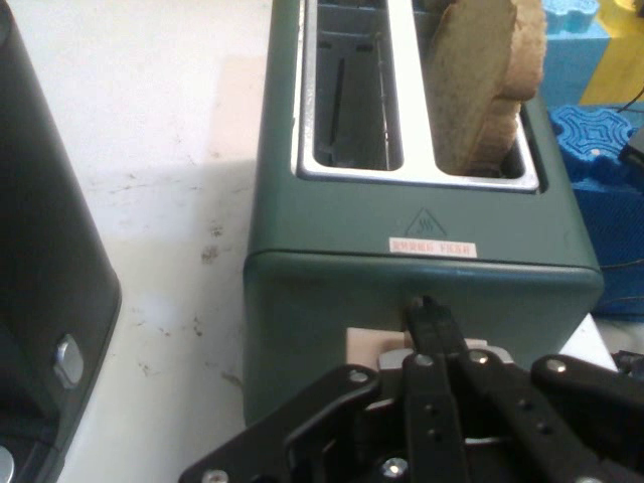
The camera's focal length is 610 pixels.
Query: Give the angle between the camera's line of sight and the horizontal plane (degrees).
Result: 50
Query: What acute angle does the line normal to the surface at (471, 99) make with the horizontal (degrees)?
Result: 9
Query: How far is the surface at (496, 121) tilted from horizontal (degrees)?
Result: 74
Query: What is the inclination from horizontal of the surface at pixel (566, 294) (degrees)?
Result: 77
